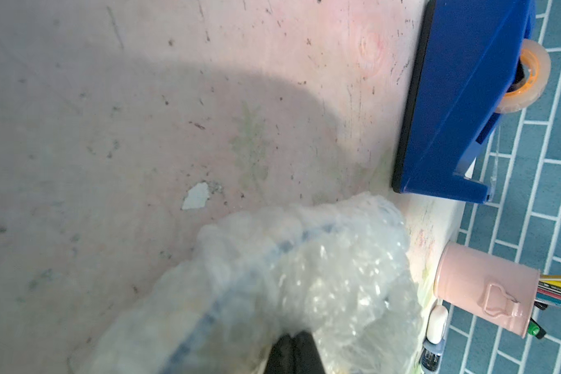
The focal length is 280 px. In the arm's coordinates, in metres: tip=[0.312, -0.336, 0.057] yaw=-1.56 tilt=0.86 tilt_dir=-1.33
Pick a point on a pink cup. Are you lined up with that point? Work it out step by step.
Pink cup: pixel (483, 282)
Where the gripper would land if lowered vertically: (225, 269)
Error right in the image: about 0.369 m
Error up in the image: about -0.189 m
Image right, in the arm's axes = (cos(yaw), sin(yaw)) = (cos(-1.56), sin(-1.56)) = (0.011, -1.000)
Image up, in the arm's axes = (-sin(yaw), cos(yaw)) = (1.000, 0.011)
Move = error right * image right + error up * image up = 0.369 * (0.011, -1.000) + (-0.189) * (1.000, 0.011) = (-0.185, -0.371) m
New position = tip + move = (0.312, -0.336) + (-0.185, -0.371) = (0.127, -0.707) m
Length of the move = sqrt((-0.185)^2 + (-0.371)^2) = 0.415 m
Lined up (within 0.02 m)? 0.415 >= 0.02, so no
